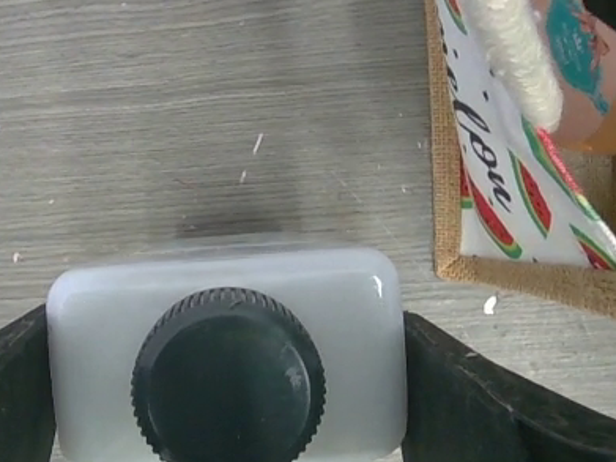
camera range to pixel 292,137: 11.9 inches
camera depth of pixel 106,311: 4.8 inches
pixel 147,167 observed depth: 11.8 inches
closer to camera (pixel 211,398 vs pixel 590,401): Pixel 211,398
